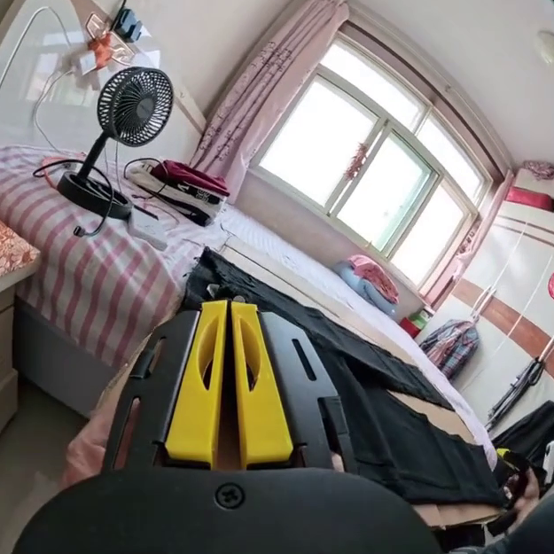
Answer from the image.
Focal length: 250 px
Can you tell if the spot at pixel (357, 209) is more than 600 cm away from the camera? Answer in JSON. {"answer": false}
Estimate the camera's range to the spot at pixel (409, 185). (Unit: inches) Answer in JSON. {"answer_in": 137.3}
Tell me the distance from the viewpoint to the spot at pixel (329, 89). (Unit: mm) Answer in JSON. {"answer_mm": 2914}
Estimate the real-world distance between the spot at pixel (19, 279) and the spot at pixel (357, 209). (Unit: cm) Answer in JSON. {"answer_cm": 373.5}
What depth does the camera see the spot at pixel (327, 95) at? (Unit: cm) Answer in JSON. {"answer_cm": 293.5}
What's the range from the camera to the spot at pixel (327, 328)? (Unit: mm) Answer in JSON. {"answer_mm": 768}
